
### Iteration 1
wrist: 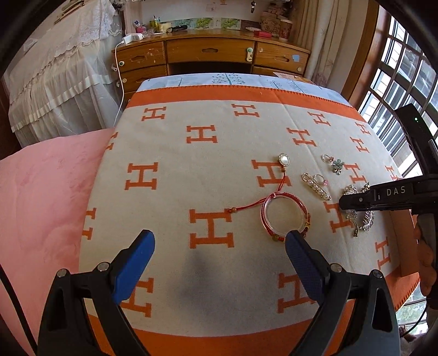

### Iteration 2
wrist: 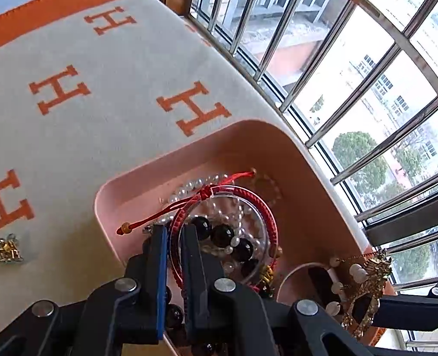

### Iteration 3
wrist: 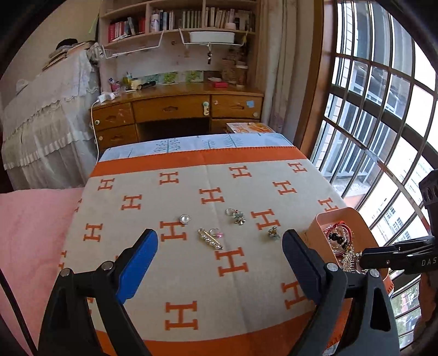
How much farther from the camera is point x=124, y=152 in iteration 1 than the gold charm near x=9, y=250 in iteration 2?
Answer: 10.6 cm
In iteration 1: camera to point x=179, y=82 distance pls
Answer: ~36.4 cm
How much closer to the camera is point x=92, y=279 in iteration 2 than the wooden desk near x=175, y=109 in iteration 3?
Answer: 80.0 cm
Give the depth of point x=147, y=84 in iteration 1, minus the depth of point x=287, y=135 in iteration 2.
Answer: 20.1 cm
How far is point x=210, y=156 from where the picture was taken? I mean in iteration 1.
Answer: ~22.9 cm
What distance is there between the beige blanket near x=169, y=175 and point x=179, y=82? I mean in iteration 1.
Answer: ~29.6 cm
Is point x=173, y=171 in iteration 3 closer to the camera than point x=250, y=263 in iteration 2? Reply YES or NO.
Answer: NO
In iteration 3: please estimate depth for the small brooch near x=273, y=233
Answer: ~27.4 cm
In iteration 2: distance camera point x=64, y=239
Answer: ~15.1 cm
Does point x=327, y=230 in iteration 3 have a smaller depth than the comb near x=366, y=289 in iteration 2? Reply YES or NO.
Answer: NO
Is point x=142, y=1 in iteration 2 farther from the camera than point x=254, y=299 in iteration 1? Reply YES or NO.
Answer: YES
